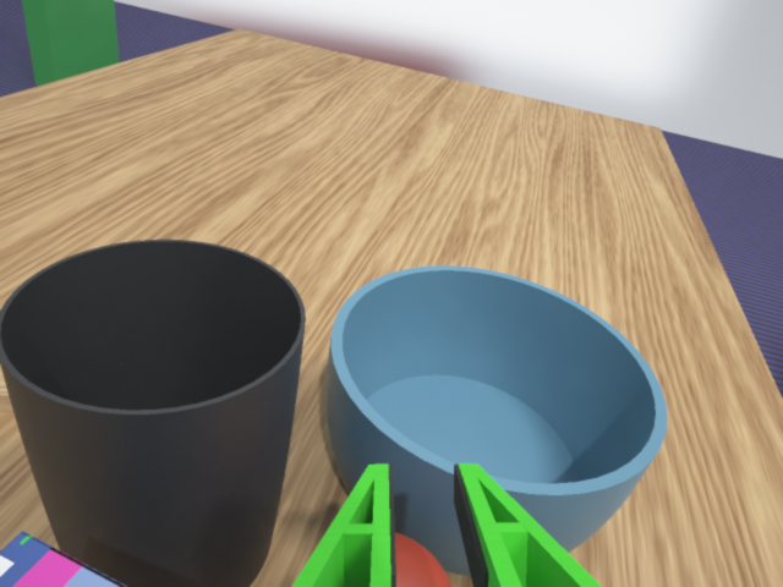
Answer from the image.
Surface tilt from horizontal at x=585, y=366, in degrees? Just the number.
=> 86
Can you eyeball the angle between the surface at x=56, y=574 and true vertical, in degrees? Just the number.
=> 90
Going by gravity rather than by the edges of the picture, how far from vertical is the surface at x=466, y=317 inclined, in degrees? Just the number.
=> 6
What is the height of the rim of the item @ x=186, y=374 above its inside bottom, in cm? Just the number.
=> 10.1
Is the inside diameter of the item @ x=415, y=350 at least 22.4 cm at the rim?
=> no
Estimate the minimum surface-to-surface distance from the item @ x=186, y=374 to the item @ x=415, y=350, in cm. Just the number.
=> 1.9
